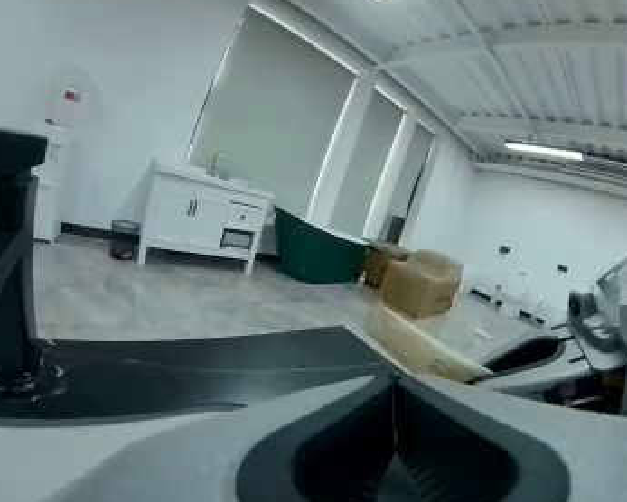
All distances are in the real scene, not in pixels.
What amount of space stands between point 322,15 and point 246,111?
1294 mm

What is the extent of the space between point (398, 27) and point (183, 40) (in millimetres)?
2166

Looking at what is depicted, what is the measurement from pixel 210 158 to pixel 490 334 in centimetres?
370.5

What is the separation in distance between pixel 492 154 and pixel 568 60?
2.945 m

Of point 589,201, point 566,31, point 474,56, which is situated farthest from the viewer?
point 589,201

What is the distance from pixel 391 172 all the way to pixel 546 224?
2786mm

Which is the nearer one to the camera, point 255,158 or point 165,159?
point 165,159

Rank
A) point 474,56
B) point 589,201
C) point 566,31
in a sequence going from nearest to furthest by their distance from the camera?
point 566,31 → point 474,56 → point 589,201

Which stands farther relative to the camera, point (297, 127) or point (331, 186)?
point (331, 186)

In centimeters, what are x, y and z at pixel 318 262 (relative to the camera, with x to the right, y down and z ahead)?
(5.4, 12.5, 295.7)

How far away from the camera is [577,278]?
2945mm

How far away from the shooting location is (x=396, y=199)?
4.311m

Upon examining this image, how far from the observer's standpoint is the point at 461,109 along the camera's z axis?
3.521 meters

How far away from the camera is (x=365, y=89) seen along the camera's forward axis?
3219mm

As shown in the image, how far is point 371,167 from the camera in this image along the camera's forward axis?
12.464 feet

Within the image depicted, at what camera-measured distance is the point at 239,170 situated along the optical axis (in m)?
2.996

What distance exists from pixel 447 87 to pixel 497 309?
12.181 ft

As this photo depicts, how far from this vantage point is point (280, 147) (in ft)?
10.199

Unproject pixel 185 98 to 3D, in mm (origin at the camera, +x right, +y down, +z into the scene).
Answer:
(-1290, -1416, 2440)

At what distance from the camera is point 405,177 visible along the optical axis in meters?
4.228

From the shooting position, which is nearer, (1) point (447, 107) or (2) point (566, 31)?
(2) point (566, 31)

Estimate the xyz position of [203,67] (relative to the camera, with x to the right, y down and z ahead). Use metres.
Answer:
(-1.154, -1.728, 2.397)

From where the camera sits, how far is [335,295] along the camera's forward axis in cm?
284.2
